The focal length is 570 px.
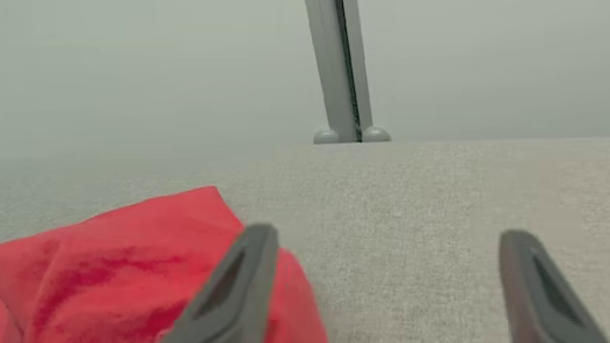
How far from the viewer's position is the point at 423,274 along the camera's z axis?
31.1cm

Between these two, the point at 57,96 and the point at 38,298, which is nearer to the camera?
the point at 38,298

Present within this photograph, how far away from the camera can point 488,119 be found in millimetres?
726

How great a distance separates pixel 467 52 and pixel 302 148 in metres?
0.308

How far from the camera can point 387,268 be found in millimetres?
321

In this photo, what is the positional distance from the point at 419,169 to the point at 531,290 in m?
0.346

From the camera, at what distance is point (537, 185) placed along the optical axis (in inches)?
14.69

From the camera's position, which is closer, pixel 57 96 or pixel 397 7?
pixel 397 7

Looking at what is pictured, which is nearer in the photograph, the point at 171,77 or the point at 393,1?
the point at 393,1

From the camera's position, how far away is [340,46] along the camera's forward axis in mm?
744

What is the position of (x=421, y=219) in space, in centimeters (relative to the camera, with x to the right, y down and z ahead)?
(7.6, 3.1, 35.8)

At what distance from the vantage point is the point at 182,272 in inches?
8.59

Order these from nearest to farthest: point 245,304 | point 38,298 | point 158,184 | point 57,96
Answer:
point 245,304 → point 38,298 → point 158,184 → point 57,96

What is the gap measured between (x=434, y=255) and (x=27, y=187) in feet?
1.231

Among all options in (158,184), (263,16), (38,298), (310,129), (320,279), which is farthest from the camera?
(310,129)

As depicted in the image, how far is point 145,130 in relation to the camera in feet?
2.911

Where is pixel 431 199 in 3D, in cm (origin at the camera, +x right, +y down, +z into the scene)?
(8.7, 1.9, 37.8)

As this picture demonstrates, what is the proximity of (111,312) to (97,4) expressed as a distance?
2.235 feet

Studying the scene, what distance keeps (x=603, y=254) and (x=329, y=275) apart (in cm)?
15.8

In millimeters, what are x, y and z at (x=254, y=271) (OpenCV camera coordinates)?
(-8, 16, 94)

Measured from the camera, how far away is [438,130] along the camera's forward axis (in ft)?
2.480

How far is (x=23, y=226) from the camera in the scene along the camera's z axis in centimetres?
45.5

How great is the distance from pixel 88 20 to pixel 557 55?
2.015ft
